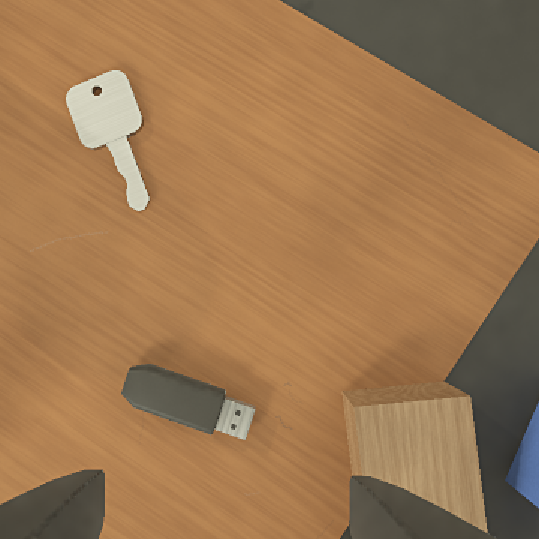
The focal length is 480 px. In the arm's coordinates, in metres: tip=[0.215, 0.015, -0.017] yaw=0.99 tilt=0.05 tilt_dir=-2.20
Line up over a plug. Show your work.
Plug: at (186, 400)
Where the gripper would land: (234, 433)
Offset right in the image: about -0.017 m
Offset up in the image: about 0.015 m
Image right, in the arm's axes = (cos(yaw), sin(yaw)) = (cos(0.99), sin(0.99)) = (0.549, 0.836)
Image up, in the arm's axes = (-sin(yaw), cos(yaw)) = (-0.836, 0.549)
Move = offset right * image right + offset up * image up = -0.017 * (0.549, 0.836) + 0.015 * (-0.836, 0.549) = (-0.022, -0.006) m
New position = tip + move = (0.215, 0.015) + (-0.022, -0.006) = (0.193, 0.009) m
Length of the move = sqrt((-0.022)^2 + (-0.006)^2) = 0.023 m
Lined up already (within 0.02 m)? 0.023 >= 0.02, so no
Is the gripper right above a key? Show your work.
Key: at (111, 126)
Where the gripper would land: (234, 433)
Offset right in the image: about -0.049 m
Offset up in the image: about 0.116 m
Image right, in the arm's axes = (cos(yaw), sin(yaw)) = (cos(0.99), sin(0.99)) = (0.549, 0.836)
Image up, in the arm's axes = (-sin(yaw), cos(yaw)) = (-0.836, 0.549)
Move = offset right * image right + offset up * image up = -0.049 * (0.549, 0.836) + 0.116 * (-0.836, 0.549) = (-0.124, 0.023) m
New position = tip + move = (0.215, 0.015) + (-0.124, 0.023) = (0.091, 0.038) m
Length of the move = sqrt((-0.124)^2 + 0.023^2) = 0.126 m
Lined up (within 0.02 m)? 0.126 >= 0.02, so no
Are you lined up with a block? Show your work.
Block: at (418, 443)
Where the gripper would land: (234, 433)
Offset right in the image: about 0.061 m
Offset up in the image: about 0.006 m (measured in the arm's xy plane; from this camera angle, the point appears below the landing spot)
Image right, in the arm's axes = (cos(yaw), sin(yaw)) = (cos(0.99), sin(0.99)) = (0.549, 0.836)
Image up, in the arm's axes = (-sin(yaw), cos(yaw)) = (-0.836, 0.549)
Move = offset right * image right + offset up * image up = 0.061 * (0.549, 0.836) + 0.006 * (-0.836, 0.549) = (0.028, 0.054) m
New position = tip + move = (0.215, 0.015) + (0.028, 0.054) = (0.243, 0.069) m
Length of the move = sqrt(0.028^2 + 0.054^2) = 0.061 m
Lined up (within 0.02 m)? 0.061 >= 0.02, so no
